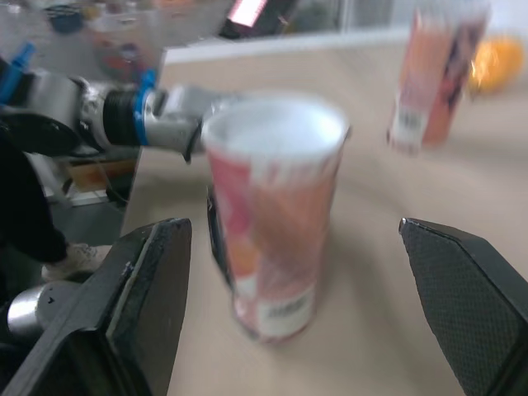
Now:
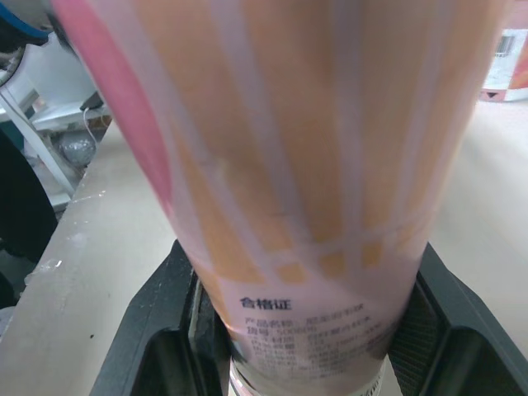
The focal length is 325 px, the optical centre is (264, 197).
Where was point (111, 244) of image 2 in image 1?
hidden
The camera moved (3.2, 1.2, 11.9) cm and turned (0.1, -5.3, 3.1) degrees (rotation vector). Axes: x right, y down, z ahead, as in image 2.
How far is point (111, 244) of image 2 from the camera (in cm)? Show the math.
Match in image 1: hidden, so can't triangulate
Depth ≈ 18.3 cm
